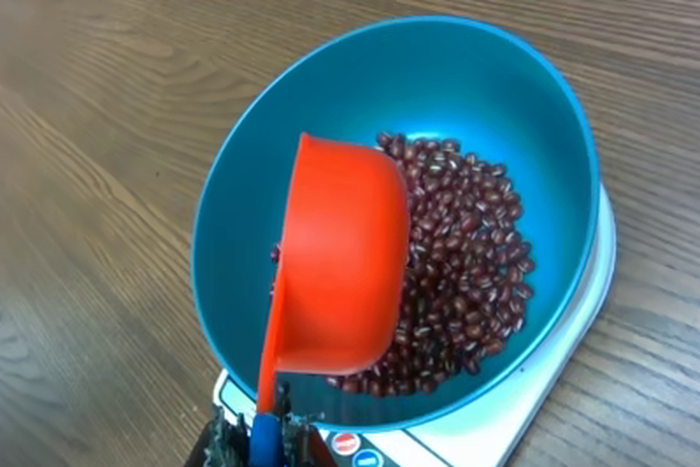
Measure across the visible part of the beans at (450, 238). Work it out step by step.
Physical size ≈ 11.1 cm
Opposite edges: (419, 392), (468, 153)
Size in pixels = √((468 − 419)² + (392 − 153)²) = 244 px
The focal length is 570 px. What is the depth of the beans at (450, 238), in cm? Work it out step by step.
Distance = focal length × physical size / size in pixels = 570 × 11.1 / 244 = 25.9 cm
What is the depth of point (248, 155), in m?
0.278
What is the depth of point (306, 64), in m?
0.262
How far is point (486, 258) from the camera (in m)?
0.243
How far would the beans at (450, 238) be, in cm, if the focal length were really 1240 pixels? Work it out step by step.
Distance = focal length × physical size / size in pixels = 1240 × 11.1 / 244 = 56.4 cm
